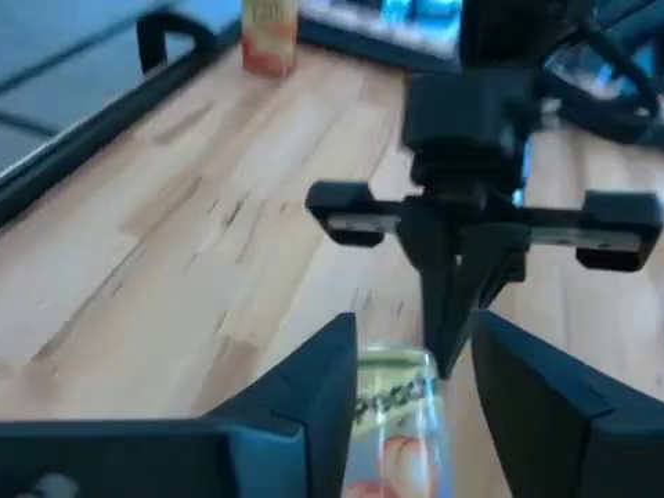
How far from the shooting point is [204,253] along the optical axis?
36.6 cm

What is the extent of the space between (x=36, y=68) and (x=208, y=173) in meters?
2.067

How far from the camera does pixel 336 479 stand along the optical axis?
0.260 feet

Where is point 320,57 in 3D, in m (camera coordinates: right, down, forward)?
(-0.015, -0.266, 0.627)

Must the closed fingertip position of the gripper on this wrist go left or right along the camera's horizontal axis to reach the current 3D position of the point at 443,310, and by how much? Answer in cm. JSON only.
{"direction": "right", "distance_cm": 3.5}

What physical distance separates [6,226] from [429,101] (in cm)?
33.7

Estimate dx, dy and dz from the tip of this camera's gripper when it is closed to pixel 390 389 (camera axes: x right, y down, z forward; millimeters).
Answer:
(6, 41, 85)

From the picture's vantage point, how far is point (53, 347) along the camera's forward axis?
299 millimetres

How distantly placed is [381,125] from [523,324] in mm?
291

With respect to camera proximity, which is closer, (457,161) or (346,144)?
(457,161)

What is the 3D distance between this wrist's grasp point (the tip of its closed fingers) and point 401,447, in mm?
94

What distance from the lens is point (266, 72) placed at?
0.566 m

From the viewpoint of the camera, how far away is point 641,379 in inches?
12.94

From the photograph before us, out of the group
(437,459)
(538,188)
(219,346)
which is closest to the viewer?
(437,459)

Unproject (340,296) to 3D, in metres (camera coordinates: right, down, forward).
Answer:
(0.008, 0.037, 0.352)

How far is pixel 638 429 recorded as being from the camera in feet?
0.155

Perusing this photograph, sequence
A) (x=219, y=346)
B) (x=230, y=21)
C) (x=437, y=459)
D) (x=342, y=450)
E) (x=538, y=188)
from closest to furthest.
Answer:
(x=342, y=450) < (x=437, y=459) < (x=219, y=346) < (x=538, y=188) < (x=230, y=21)

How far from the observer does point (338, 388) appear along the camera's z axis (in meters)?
0.077

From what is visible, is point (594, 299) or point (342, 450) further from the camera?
point (594, 299)

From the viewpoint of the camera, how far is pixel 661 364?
340 mm

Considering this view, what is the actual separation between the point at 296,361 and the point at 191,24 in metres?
0.581

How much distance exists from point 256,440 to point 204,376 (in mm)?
272

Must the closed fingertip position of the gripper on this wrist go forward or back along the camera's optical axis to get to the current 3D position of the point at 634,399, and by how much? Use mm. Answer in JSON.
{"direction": "back", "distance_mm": 48}

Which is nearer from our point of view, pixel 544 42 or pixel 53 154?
pixel 544 42

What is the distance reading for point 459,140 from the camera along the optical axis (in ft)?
0.624

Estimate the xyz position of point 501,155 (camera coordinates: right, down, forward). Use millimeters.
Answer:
(77, -42, 197)

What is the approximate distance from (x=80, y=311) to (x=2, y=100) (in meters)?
1.964
